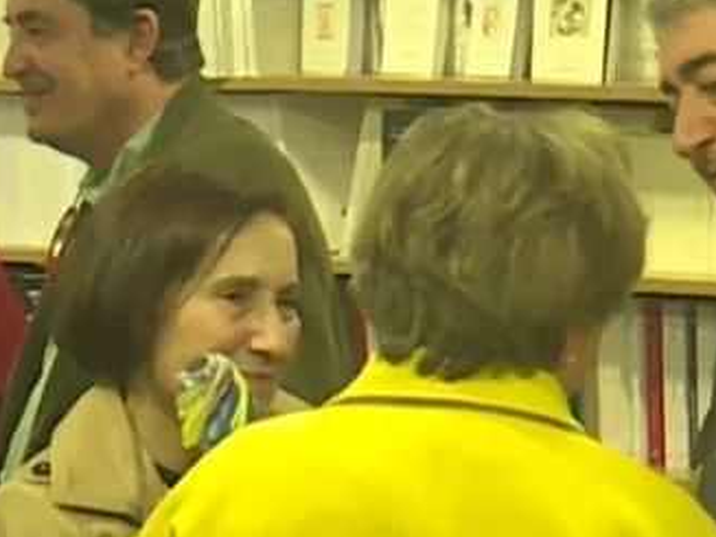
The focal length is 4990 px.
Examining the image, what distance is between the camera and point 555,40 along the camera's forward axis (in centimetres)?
899

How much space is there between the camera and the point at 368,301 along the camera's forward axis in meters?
4.25

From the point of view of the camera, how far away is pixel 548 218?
4122 millimetres

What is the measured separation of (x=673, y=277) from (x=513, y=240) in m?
4.71

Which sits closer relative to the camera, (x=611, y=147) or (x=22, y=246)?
(x=611, y=147)

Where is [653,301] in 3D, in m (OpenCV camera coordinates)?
(0.53, 0.06, 9.03)

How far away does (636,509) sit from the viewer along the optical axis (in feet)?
13.0

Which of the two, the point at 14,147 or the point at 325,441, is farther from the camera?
the point at 14,147

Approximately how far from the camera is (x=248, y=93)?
974cm

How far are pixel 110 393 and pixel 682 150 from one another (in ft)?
2.04

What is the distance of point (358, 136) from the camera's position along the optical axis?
32.0ft

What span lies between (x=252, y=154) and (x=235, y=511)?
2131 mm

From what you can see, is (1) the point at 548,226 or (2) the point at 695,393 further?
(2) the point at 695,393

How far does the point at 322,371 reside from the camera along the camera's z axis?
6036 mm

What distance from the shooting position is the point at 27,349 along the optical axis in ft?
20.0

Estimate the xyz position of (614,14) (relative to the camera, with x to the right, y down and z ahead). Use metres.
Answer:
(0.46, -0.45, 8.91)

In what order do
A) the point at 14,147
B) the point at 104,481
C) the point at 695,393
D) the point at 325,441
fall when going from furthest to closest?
1. the point at 14,147
2. the point at 695,393
3. the point at 104,481
4. the point at 325,441

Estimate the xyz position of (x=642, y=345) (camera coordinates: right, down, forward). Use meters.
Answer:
(0.51, 0.14, 9.01)

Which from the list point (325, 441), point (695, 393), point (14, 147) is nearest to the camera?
point (325, 441)

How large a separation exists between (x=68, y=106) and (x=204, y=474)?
2618mm

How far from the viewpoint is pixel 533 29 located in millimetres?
9087

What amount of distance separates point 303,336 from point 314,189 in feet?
12.3

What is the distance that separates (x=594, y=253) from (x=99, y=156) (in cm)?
263
